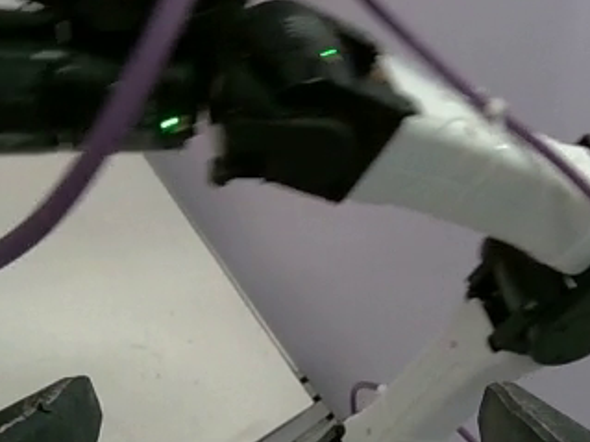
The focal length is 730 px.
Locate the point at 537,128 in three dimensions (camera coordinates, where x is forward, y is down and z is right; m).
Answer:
(0.792, -0.098, 0.261)

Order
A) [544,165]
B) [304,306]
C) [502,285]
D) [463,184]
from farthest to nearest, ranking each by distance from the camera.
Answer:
[304,306], [502,285], [544,165], [463,184]

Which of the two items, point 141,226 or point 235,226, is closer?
point 141,226

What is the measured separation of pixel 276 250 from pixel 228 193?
106 millimetres

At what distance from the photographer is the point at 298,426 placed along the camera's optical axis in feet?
2.760

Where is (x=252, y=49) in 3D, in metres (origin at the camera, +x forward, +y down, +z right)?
(0.299, -0.067, -0.017)

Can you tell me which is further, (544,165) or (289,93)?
(544,165)

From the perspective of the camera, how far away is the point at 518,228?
1.304 ft

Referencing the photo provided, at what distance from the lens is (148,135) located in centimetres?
30.6

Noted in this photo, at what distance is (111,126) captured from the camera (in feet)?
0.889

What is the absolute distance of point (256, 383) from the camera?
2.719 feet

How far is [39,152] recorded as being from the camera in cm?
28.8

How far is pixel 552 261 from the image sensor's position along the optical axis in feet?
1.395

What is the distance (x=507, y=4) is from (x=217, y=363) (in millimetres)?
494

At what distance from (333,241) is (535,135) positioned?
22.72 inches

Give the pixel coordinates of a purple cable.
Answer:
(152, 65)

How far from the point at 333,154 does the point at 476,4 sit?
0.567 metres

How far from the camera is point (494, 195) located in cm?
37.3
